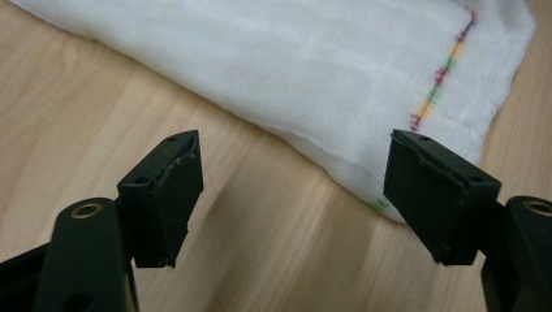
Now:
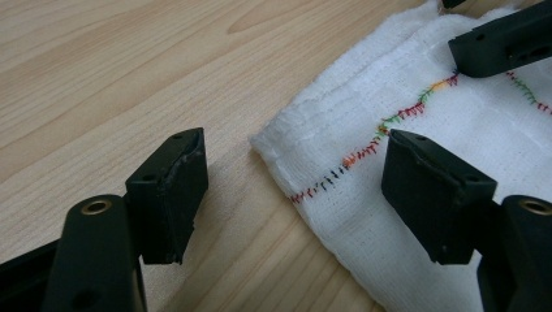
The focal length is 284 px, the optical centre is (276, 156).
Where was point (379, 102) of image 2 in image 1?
out of view
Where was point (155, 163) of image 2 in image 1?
on the gripper
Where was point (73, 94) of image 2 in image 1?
out of view
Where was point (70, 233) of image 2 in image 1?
on the gripper
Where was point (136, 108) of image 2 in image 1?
out of view
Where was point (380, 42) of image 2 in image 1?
out of view
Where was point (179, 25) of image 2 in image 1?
out of view
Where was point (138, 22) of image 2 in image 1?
out of view
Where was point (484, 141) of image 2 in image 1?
out of view
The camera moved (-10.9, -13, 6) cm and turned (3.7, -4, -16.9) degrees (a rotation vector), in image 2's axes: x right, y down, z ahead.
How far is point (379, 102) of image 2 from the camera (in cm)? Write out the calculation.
Same point in image 1: out of view, so can't triangulate
Estimated depth ≈ 11.0 cm
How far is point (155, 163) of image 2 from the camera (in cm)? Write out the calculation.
Same point in image 1: it moves with the camera, so can't triangulate
Estimated depth ≈ 7.1 cm
